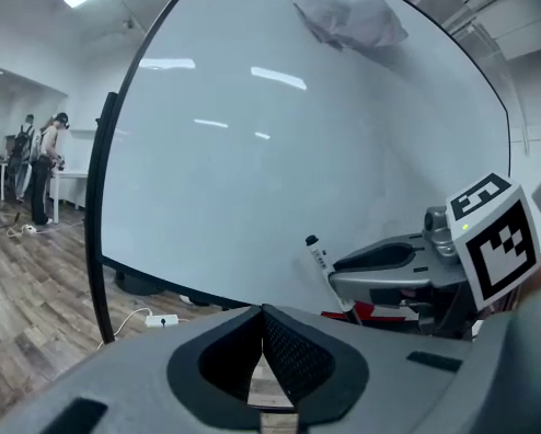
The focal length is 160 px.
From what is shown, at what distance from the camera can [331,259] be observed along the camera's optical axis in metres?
0.274

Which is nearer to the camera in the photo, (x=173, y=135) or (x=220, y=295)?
(x=173, y=135)

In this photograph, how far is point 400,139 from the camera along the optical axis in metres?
0.248

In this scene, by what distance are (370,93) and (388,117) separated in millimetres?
52

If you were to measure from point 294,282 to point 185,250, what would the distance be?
7.64 inches

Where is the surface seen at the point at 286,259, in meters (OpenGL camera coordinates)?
(0.027, -0.070, -0.268)

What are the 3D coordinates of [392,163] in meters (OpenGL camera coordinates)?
(0.216, 0.094, -0.254)

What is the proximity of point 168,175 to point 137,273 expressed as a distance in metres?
0.192

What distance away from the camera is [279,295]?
0.279 metres

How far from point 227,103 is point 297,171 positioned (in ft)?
0.493

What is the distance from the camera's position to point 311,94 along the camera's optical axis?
22.6 cm

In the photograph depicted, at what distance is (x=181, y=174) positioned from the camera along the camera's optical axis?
0.760 ft

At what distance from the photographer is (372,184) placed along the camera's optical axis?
258 mm

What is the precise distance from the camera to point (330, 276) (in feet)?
0.563

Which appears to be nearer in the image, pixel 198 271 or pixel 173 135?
pixel 173 135

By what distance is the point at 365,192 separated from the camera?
259mm

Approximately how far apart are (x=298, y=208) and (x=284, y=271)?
0.353ft

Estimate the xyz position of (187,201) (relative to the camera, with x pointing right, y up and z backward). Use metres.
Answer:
(-0.129, 0.026, -0.239)

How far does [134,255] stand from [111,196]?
0.390 ft

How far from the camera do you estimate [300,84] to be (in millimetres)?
222

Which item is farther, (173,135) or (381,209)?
(381,209)
